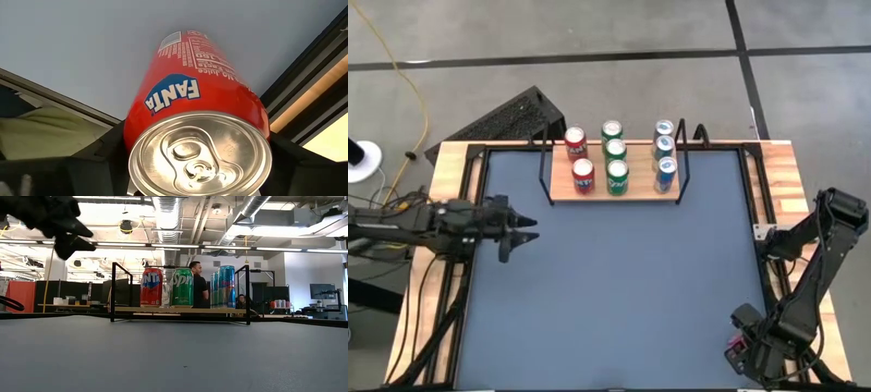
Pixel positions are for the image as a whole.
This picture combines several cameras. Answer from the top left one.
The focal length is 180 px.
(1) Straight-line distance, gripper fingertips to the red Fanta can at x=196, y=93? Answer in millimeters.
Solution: 49
